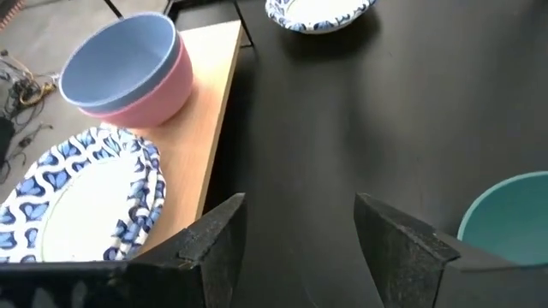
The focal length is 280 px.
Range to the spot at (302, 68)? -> About 16.3 inches.
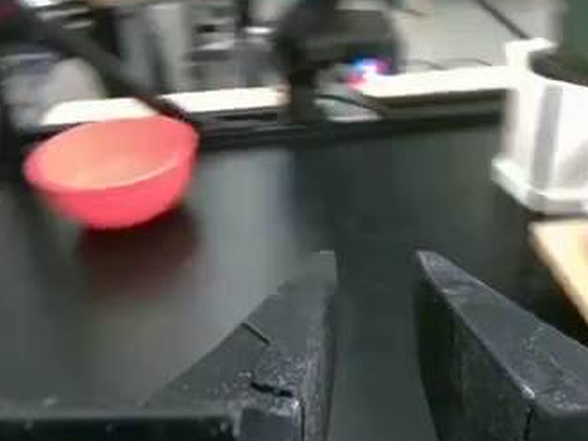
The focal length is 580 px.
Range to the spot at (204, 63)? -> About 106.6 inches.
